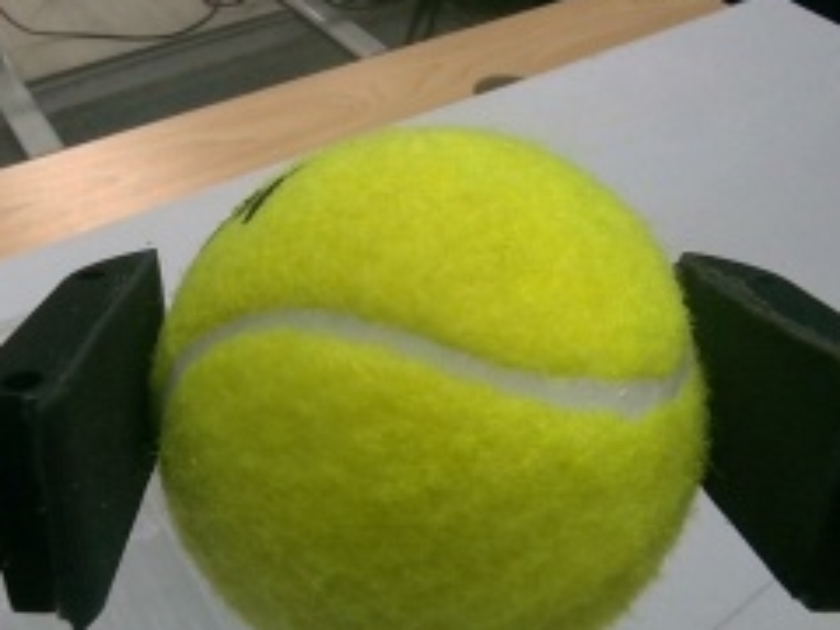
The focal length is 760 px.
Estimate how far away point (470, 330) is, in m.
0.077
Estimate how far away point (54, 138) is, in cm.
149.2
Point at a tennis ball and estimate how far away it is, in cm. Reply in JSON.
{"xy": [432, 407], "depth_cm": 7.6}
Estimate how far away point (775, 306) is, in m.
0.091
